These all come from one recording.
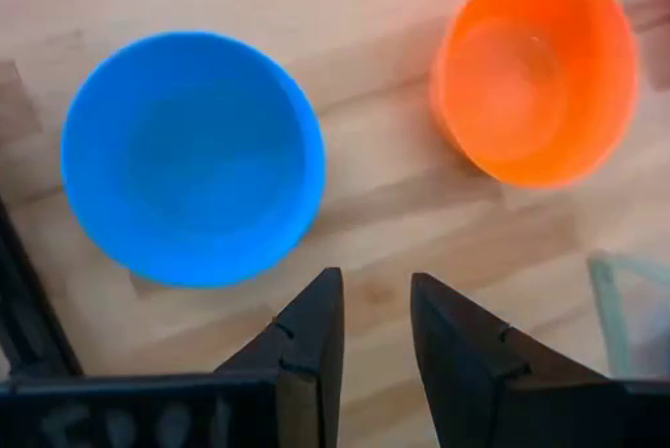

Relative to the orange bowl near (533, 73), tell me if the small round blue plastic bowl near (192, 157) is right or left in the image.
left
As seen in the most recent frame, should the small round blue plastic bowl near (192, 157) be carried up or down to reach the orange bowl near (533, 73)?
up
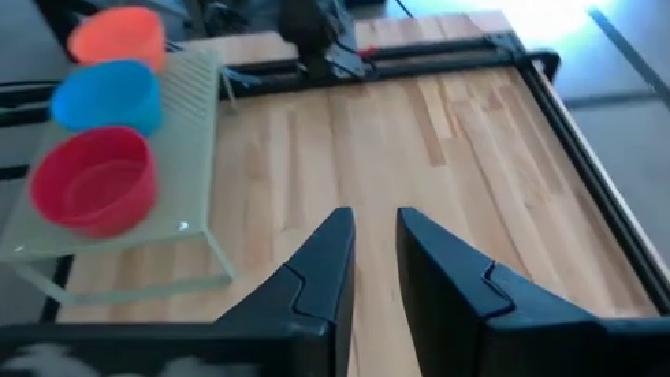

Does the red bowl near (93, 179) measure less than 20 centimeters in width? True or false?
true
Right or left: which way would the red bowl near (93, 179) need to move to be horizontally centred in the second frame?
right
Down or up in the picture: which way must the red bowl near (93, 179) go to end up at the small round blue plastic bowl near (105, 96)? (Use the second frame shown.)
up
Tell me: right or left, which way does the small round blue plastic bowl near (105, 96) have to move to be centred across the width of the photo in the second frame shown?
right
